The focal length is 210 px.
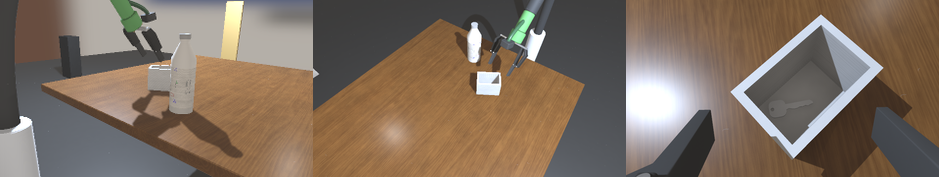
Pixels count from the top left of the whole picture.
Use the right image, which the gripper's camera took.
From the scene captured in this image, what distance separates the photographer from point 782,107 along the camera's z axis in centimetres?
23.2

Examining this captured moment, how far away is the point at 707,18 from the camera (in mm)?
274

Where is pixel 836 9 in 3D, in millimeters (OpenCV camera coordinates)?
(73, -106, 276)

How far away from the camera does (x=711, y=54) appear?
10.21 inches

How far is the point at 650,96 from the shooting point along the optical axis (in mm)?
245

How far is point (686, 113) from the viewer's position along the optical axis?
23.8cm

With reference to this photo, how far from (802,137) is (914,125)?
0.15 metres

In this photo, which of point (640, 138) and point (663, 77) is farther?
point (663, 77)

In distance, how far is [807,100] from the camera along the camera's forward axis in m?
0.23

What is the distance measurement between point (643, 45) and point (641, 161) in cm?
14.3

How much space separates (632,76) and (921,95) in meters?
0.35

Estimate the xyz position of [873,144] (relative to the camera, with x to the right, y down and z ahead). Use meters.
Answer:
(0.100, 0.062, 0.226)

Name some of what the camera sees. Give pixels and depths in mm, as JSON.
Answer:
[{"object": "bin", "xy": [806, 77], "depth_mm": 246}]

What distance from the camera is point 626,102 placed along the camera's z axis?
24.3 centimetres

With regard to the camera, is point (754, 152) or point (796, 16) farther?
point (796, 16)

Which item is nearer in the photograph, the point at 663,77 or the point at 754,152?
the point at 754,152

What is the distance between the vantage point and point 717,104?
0.24 m

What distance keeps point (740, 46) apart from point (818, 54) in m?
0.10
